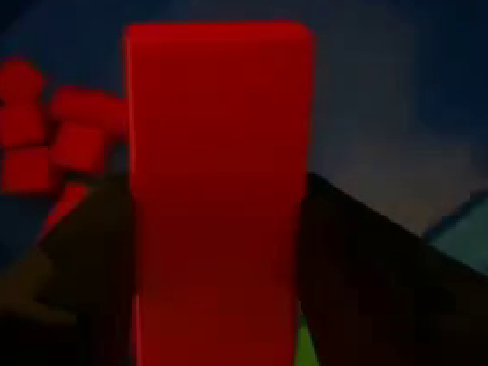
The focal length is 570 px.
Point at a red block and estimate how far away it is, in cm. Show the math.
Position in the image: (16, 80)
Edge pixels: (17, 58), (17, 102)
Apparent size = 102 − 58 = 44 px
Physical size ≈ 3.4 cm
Distance = focal length × physical size / apparent size = 570 × 3.4 / 44 = 44.0 cm
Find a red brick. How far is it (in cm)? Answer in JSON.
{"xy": [16, 120], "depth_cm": 40.3}
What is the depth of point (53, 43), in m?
0.45
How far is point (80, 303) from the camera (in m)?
0.06
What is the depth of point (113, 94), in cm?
42.4
